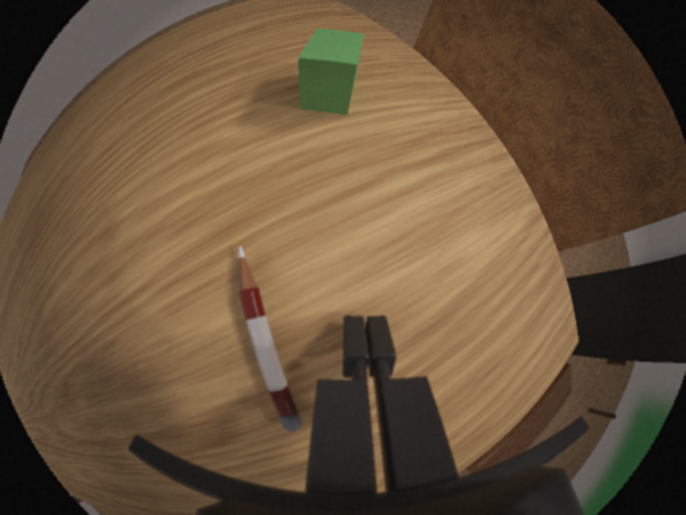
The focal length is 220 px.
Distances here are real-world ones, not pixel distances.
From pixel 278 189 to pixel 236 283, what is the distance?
0.166ft

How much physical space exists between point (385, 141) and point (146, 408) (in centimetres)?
21.9

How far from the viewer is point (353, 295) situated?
0.102 metres

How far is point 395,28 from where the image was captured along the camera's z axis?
142.8 centimetres

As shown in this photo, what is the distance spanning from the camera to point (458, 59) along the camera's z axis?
0.317 m

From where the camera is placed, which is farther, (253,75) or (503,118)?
(503,118)

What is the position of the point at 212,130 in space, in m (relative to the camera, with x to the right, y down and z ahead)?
(-0.083, -0.080, 0.110)

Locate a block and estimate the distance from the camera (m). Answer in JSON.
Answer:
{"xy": [328, 70], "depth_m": 0.087}

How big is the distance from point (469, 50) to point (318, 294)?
56.6cm

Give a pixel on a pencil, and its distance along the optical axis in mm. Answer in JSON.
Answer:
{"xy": [265, 348], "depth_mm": 85}

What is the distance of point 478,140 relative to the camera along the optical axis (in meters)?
0.130

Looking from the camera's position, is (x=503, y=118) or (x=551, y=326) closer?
(x=551, y=326)

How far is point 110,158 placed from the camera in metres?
0.098

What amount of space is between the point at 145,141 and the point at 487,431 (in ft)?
1.027

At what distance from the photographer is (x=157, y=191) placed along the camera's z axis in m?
0.100

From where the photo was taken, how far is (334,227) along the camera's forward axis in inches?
4.20

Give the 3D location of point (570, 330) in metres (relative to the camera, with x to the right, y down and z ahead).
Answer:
(0.195, 0.063, 0.114)

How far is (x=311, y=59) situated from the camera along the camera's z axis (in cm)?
8.0
